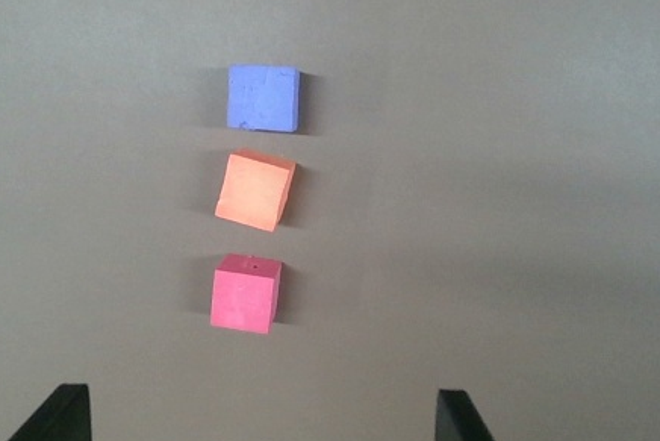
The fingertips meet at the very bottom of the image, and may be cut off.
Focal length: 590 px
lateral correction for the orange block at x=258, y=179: left
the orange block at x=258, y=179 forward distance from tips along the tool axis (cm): 40.4
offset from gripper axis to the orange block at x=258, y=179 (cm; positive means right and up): (-3.2, 4.7)
